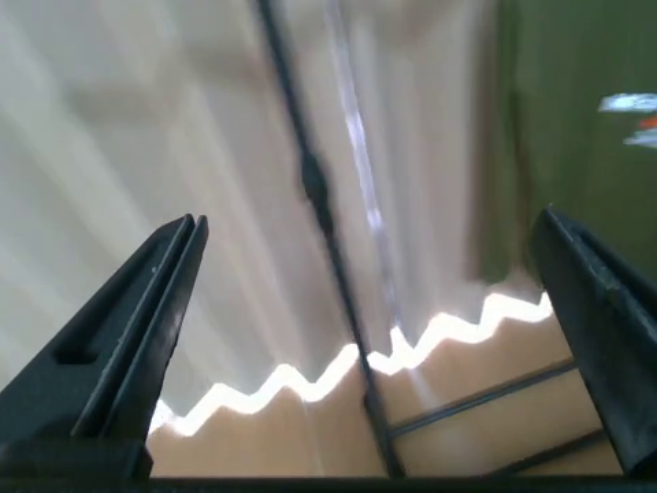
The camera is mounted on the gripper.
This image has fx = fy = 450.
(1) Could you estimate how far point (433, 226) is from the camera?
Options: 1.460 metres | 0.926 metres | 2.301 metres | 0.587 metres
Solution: 0.926 metres
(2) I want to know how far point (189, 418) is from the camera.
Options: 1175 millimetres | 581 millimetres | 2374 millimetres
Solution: 1175 millimetres
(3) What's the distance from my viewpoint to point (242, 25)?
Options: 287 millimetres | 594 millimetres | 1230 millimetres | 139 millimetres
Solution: 594 millimetres
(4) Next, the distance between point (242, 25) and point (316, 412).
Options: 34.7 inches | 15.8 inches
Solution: 34.7 inches
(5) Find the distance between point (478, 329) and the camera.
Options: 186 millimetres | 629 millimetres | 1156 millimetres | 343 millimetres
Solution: 1156 millimetres
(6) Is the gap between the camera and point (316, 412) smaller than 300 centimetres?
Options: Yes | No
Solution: Yes
